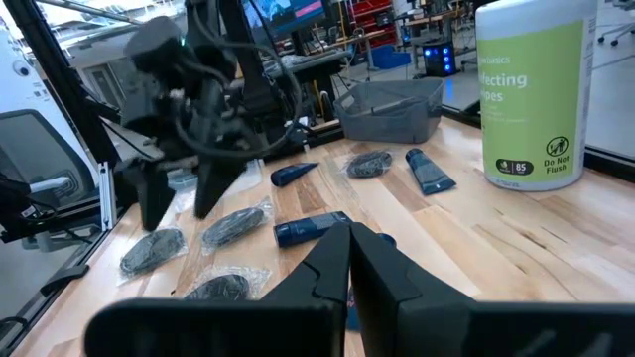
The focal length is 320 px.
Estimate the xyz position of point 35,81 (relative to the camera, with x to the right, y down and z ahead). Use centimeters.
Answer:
(-274.8, -95.0, 309.3)

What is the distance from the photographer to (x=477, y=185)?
436 millimetres

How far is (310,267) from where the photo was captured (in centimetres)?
7.2

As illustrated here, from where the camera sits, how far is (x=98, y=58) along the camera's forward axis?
4410 mm

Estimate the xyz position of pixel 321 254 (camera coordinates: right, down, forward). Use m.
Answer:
(0.001, 0.018, 0.079)

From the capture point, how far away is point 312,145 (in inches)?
29.99

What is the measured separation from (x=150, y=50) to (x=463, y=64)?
514.7 centimetres

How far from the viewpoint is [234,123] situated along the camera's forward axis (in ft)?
1.162

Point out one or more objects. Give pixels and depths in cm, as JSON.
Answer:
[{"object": "green canister", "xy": [532, 94], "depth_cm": 34.1}, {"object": "navy tubes", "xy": [312, 231], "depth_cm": 41.9}]

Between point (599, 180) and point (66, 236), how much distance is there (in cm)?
103.0

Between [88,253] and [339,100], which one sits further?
[339,100]

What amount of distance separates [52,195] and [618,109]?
356.8 centimetres

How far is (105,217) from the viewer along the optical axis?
626mm

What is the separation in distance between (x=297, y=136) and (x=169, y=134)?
42.4cm

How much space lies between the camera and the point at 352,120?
2.234 feet

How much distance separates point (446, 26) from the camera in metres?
4.715

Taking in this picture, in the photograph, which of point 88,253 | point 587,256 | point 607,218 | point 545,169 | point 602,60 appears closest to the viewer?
point 587,256

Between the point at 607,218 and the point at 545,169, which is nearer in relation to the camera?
the point at 607,218
